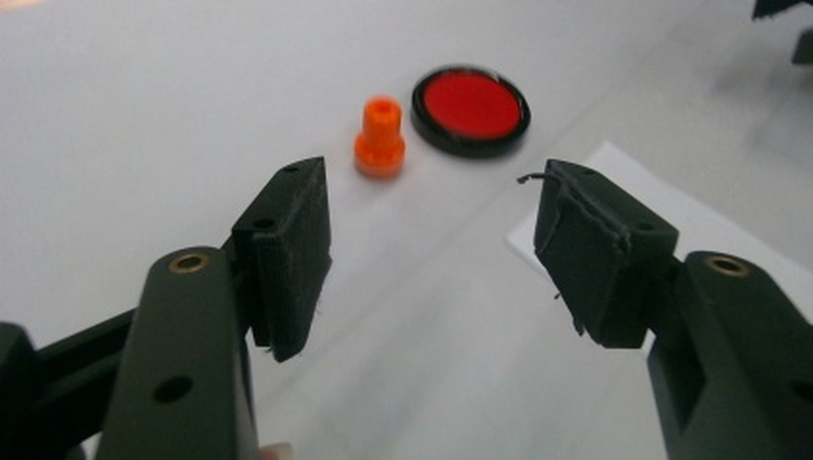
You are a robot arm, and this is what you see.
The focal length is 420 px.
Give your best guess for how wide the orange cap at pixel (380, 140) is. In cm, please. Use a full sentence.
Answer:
The real-world width of the orange cap at pixel (380, 140) is close to 2.2cm.
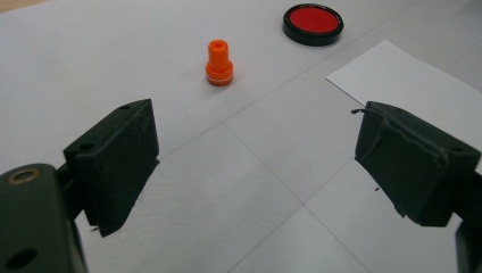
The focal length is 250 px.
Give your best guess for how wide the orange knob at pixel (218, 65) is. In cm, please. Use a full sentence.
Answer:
The real-world width of the orange knob at pixel (218, 65) is close to 2.2cm.
